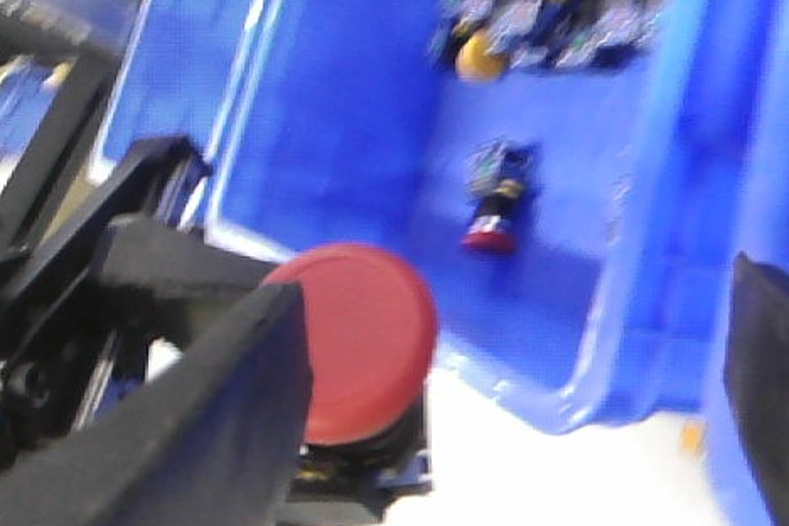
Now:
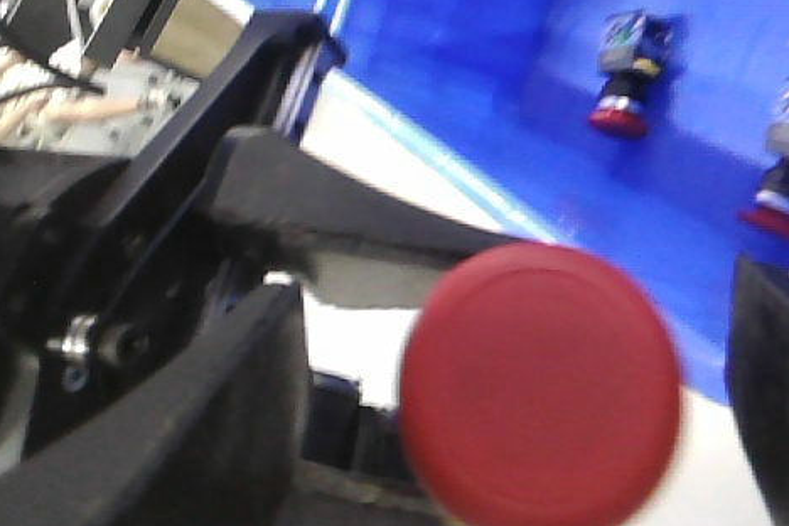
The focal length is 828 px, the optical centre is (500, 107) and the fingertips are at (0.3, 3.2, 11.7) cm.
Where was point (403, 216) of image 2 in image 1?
[253, 267]
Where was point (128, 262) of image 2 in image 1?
[32, 322]
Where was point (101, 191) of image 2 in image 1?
[10, 275]
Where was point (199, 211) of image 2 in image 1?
[89, 280]
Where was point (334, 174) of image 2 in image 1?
[197, 244]
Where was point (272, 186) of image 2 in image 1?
[147, 255]
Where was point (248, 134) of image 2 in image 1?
[128, 220]
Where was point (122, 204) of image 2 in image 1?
[27, 282]
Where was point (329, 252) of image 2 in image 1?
[195, 301]
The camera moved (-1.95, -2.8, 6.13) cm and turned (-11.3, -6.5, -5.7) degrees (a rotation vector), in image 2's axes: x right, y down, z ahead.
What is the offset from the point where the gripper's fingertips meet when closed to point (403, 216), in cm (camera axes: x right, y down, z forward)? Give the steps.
In image 1: (253, 267)
Lens distortion: small
With the camera's turn undone = (253, 267) rotated by (11.3, 6.5, 5.7) degrees = (349, 80)
Parallax in y = 80 − 216 = -136 px
Pixels from centre = 80 − 107 = -27 px
Depth = (focal length × move down − pixels from centre × move ahead) ÷ parallax = (828 × (-2.8) − (-27) × 6.13) ÷ (-136) = (-2318.4 − (-165.51)) ÷ (-136) = -2152.89 ÷ (-136) = 15.8 cm
Right of the camera = (x − centre x) × depth ÷ focal length = (403 − 500) × 15.8 ÷ 828 = -1.9 cm
Down from the camera = (y − centre y) × depth ÷ focal length = (216 − 107) × 15.8 ÷ 828 = 2.1 cm
Offset = (right, down, depth) − fingertips = (-1.9, 2.1, 15.8) − (0.3, 3.2, 11.7) = (-2.2, -1.1, 4.1) cm
If I closed now, would that point be between the fingertips? no
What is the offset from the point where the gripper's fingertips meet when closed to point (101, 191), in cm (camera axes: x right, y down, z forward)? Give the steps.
In image 1: (10, 275)
Lens distortion: small
With the camera's turn undone = (10, 275) rotated by (11.3, 6.5, 5.7) degrees = (130, 64)
Parallax in y = 64 − 191 = -127 px
Pixels from centre = 64 − 107 = -43 px
Depth = (focal length × move down − pixels from centre × move ahead) ÷ parallax = (828 × (-2.8) − (-43) × 6.13) ÷ (-127) = (-2318.4 − (-263.59)) ÷ (-127) = -2054.81 ÷ (-127) = 16.2 cm
Right of the camera = (x − centre x) × depth ÷ focal length = (101 − 500) × 16.2 ÷ 828 = -7.8 cm
Down from the camera = (y − centre y) × depth ÷ focal length = (191 − 107) × 16.2 ÷ 828 = 1.6 cm
Offset = (right, down, depth) − fingertips = (-7.8, 1.6, 16.2) − (0.3, 3.2, 11.7) = (-8.1, -1.6, 4.5) cm
If I closed now, would that point be between the fingertips? no
